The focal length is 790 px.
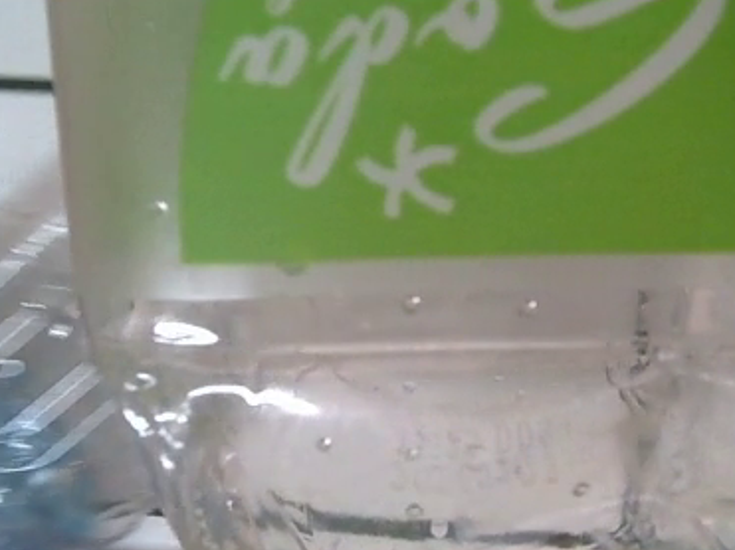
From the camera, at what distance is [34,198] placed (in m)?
0.201

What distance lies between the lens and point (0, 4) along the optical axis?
0.210 meters

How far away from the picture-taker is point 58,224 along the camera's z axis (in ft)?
0.653

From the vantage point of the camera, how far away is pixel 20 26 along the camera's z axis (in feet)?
0.684

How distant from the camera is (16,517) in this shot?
0.481ft

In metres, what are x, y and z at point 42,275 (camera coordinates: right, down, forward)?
(-0.078, 0.001, 0.197)

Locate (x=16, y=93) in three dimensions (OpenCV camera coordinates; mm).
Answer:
(-86, -44, 206)

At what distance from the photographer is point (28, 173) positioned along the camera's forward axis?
20.2cm

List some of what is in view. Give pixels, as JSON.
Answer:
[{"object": "green label", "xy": [508, 42]}]

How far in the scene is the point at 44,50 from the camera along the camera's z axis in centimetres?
20.7

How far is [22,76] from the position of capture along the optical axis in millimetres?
206

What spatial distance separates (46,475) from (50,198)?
0.074 metres
